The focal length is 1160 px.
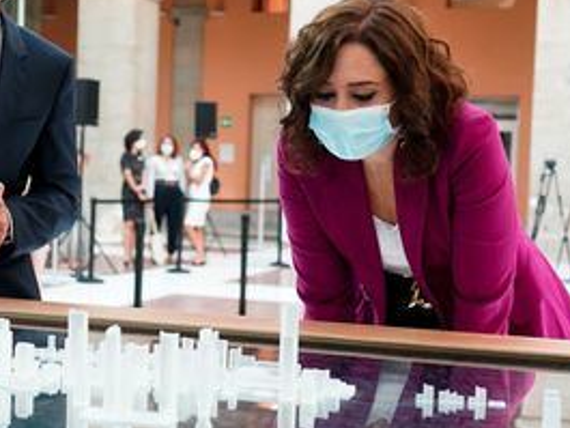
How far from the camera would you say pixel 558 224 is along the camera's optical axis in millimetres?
14941

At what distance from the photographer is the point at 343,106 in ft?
7.65

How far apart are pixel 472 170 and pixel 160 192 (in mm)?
10686

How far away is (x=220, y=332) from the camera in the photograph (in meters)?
2.03

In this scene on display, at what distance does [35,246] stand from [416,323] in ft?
2.78

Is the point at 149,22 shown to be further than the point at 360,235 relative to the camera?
Yes

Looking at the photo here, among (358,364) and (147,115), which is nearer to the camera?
(358,364)

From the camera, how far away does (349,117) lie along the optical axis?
231cm

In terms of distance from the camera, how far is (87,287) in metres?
10.1

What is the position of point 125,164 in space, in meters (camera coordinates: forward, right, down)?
(12.89, -1.78, -0.55)

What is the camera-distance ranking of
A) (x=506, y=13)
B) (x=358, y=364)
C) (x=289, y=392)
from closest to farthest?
(x=289, y=392), (x=358, y=364), (x=506, y=13)

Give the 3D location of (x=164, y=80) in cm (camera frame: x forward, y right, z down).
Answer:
(2095, -218, -240)

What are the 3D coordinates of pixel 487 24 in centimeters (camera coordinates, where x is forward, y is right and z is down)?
(1973, 328, -310)

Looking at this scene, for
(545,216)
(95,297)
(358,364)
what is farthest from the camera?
(545,216)

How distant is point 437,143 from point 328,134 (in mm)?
220

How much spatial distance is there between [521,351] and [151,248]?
12.6m

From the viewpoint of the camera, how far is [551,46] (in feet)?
49.1

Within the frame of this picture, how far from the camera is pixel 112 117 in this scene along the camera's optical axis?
16.4 meters

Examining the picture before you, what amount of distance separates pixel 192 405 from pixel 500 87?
61.1 ft

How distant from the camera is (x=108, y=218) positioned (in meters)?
16.9

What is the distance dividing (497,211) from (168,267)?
404 inches

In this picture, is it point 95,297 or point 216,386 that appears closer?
point 216,386

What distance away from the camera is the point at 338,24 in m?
2.30
